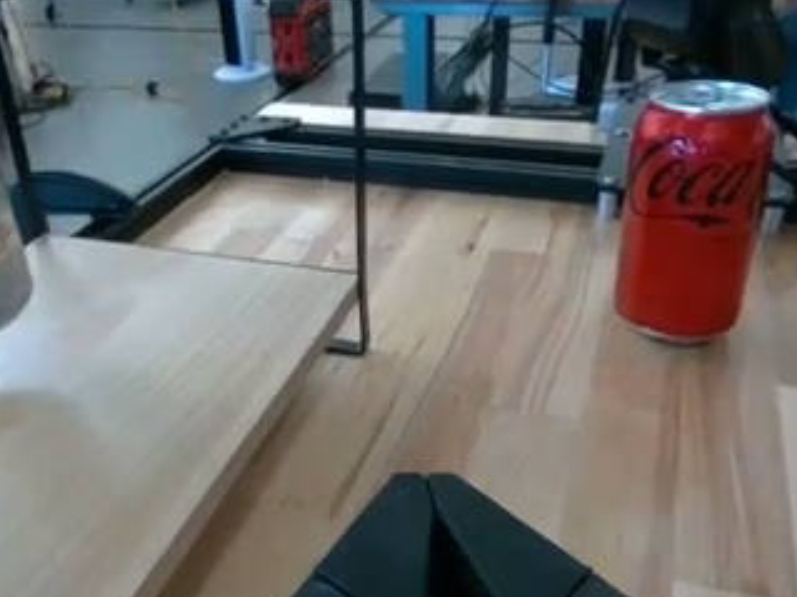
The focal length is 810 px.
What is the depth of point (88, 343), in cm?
36.8
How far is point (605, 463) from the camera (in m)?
0.35
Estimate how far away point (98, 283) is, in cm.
41.7
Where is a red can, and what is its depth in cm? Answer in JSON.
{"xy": [703, 131], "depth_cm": 36.5}
